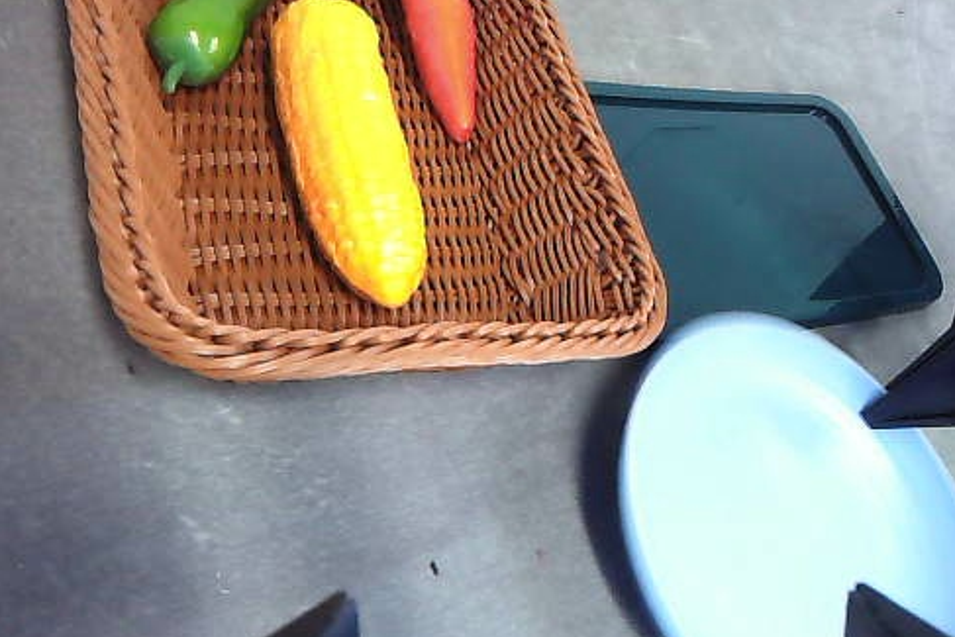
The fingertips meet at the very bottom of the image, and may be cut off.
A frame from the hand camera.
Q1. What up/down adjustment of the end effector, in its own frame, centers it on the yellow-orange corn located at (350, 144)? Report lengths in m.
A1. 0.044 meters up

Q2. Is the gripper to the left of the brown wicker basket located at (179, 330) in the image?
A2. no

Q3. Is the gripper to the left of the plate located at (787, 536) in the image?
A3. yes

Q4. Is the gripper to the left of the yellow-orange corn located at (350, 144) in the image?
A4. no

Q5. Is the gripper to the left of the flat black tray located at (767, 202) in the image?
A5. yes

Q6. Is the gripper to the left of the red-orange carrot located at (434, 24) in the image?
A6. no

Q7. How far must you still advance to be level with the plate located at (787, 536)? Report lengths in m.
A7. 0.254 meters

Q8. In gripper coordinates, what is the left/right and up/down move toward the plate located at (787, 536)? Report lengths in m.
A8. 0.082 meters right / 0.130 meters down

